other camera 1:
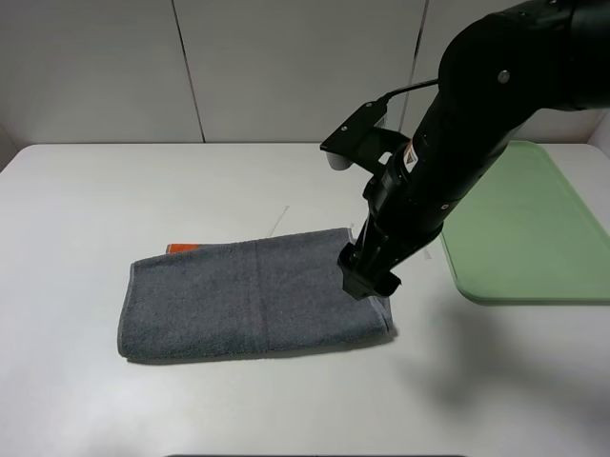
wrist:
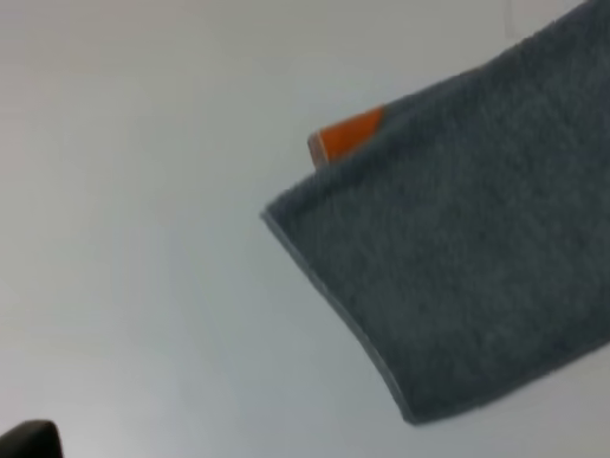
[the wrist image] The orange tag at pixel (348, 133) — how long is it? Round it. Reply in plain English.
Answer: Maybe 4 cm.
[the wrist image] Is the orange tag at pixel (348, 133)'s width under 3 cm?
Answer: Yes.
